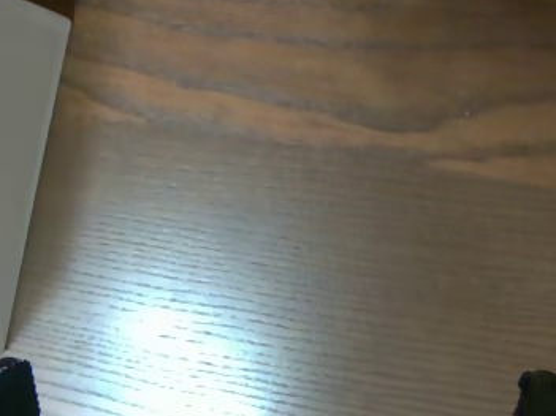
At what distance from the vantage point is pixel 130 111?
0.258 m

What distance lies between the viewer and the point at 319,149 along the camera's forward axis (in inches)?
9.91

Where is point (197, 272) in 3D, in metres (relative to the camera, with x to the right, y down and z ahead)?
(-0.042, 0.034, 0.266)

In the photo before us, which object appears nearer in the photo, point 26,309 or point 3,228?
point 3,228

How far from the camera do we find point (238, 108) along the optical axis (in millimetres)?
253

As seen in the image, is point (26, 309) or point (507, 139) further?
point (26, 309)

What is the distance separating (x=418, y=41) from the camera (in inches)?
9.47

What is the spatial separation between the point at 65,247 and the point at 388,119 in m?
0.179

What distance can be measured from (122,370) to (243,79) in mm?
168

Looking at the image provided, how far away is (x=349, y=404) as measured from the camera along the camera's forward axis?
269 millimetres

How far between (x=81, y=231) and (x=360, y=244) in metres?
0.145

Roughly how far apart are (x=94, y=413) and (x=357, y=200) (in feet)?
0.616

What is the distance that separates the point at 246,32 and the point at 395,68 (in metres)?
0.073

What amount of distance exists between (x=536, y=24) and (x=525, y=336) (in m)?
0.149

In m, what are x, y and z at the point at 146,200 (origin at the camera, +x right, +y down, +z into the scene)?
(-0.068, -0.004, 0.263)

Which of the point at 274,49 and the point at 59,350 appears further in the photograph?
the point at 59,350

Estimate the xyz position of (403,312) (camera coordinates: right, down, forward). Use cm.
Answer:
(6.3, 5.3, 25.9)

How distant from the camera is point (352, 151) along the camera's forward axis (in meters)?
0.250

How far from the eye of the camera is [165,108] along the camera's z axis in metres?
0.256

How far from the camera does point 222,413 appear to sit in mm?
276

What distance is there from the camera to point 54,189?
26.7cm
